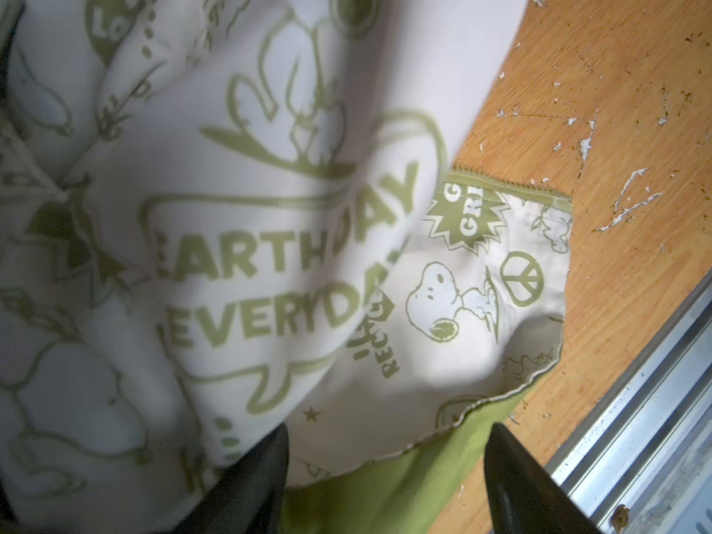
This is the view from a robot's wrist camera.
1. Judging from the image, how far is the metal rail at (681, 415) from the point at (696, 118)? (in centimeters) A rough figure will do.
19 centimeters
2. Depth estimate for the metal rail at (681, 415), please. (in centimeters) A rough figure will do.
18 centimeters
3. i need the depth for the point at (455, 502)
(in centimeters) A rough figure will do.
17 centimeters
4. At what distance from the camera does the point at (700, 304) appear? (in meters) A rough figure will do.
0.18 meters
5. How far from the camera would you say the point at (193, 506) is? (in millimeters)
92 millimeters
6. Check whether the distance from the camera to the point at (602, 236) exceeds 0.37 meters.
No
